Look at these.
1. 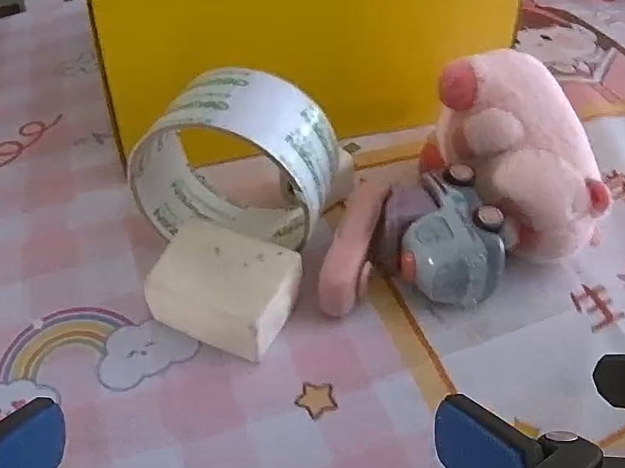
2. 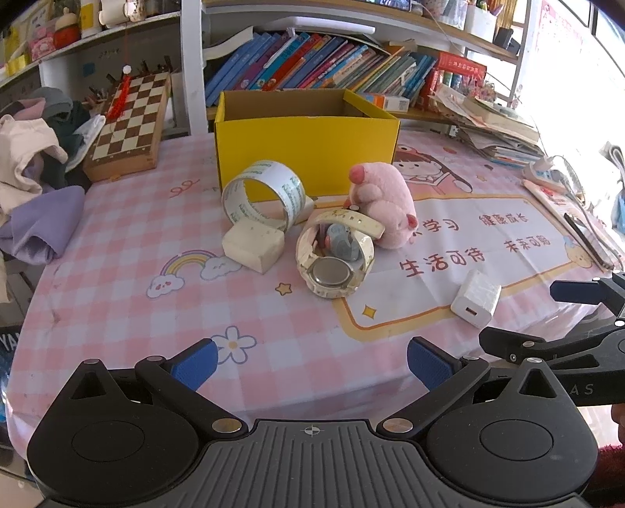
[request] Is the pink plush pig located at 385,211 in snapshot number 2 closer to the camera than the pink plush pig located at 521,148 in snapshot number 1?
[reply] No
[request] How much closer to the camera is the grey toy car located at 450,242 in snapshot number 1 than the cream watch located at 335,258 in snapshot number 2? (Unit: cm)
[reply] 6.4 cm
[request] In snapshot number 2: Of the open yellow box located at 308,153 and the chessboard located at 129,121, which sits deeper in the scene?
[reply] The chessboard
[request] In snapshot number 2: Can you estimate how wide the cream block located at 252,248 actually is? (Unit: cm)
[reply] 6.0 cm
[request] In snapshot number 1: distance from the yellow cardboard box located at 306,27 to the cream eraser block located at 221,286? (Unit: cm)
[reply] 14.1 cm
